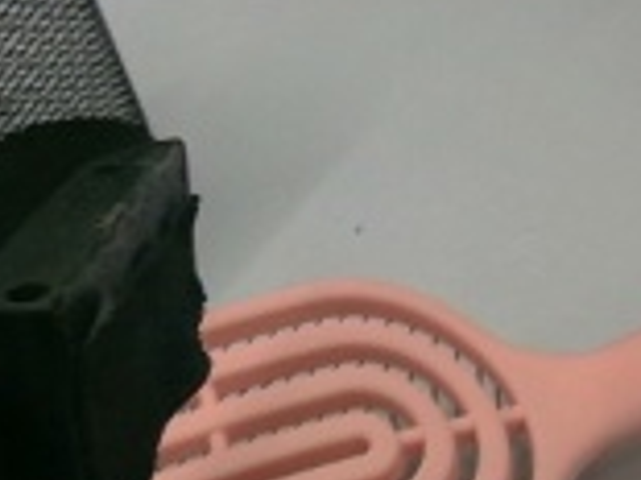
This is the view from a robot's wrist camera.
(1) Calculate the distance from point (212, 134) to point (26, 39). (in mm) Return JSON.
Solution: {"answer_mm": 86}
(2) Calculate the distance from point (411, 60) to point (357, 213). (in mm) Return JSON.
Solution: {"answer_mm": 86}
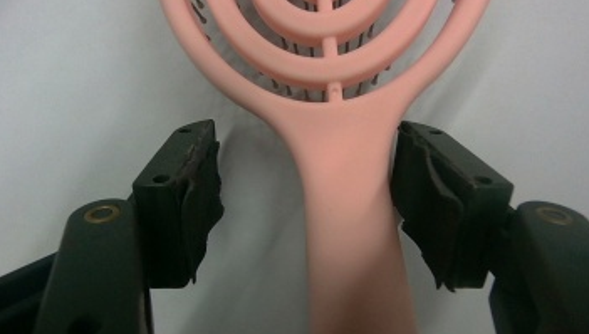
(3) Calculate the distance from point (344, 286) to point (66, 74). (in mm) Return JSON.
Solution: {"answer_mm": 99}
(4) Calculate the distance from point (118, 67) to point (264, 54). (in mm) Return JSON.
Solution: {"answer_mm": 57}
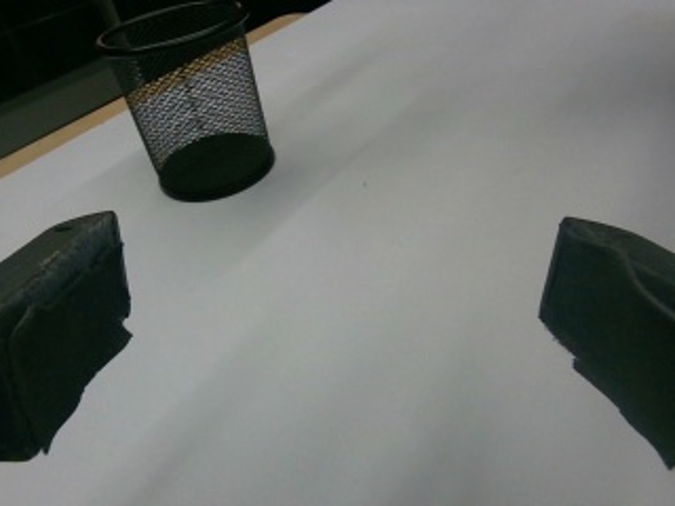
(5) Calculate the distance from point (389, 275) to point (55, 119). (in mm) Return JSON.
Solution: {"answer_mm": 1753}
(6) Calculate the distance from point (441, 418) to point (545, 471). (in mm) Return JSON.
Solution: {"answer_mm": 34}
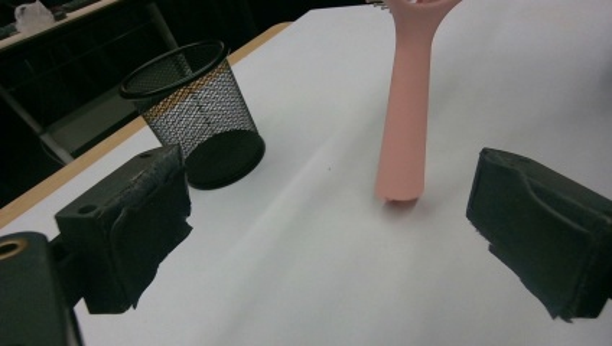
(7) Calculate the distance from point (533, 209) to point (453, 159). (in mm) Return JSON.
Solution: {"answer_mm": 169}
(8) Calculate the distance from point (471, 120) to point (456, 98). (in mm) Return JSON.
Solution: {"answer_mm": 38}
